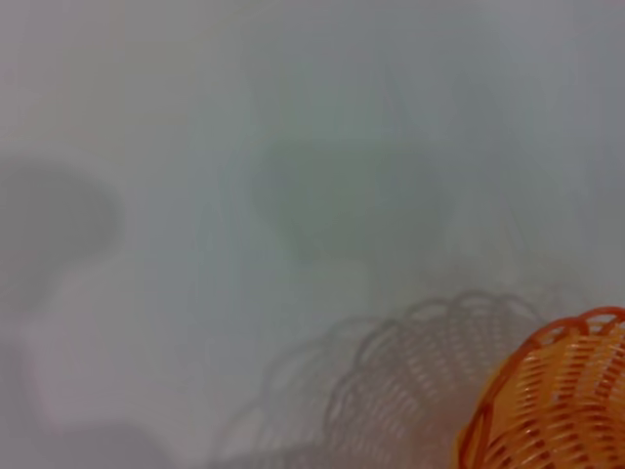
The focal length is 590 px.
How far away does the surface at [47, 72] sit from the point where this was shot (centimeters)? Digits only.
20.1
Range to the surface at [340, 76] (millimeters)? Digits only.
276
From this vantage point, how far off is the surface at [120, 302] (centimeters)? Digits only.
19.4
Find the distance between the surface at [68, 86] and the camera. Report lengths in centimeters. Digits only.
20.4
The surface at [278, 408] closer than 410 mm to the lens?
yes
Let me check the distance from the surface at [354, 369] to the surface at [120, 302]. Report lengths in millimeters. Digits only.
95
